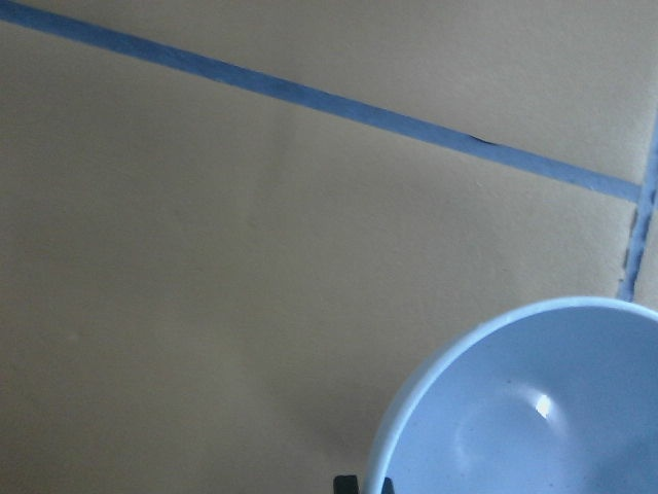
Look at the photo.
(1) Depth reading at the spot at 28,219?
a) 204 millimetres
b) 92 millimetres
c) 137 millimetres
d) 61 millimetres
Solution: a) 204 millimetres
(2) Depth reading at the spot at 227,364?
a) 498 millimetres
b) 212 millimetres
c) 325 millimetres
Solution: b) 212 millimetres
(3) Depth reading at the spot at 476,40?
a) 232 millimetres
b) 123 millimetres
Solution: a) 232 millimetres
(4) Depth reading at the spot at 584,241?
a) 57 millimetres
b) 115 millimetres
c) 235 millimetres
Solution: c) 235 millimetres
(5) Depth reading at the spot at 605,232?
a) 628 millimetres
b) 386 millimetres
c) 237 millimetres
d) 146 millimetres
Solution: c) 237 millimetres
(6) Depth reading at the spot at 433,65?
a) 25 millimetres
b) 110 millimetres
c) 229 millimetres
d) 53 millimetres
Solution: c) 229 millimetres
(7) So how far away from us is the spot at 102,128 in this picture?
a) 1513 millimetres
b) 404 millimetres
c) 781 millimetres
d) 208 millimetres
Solution: d) 208 millimetres
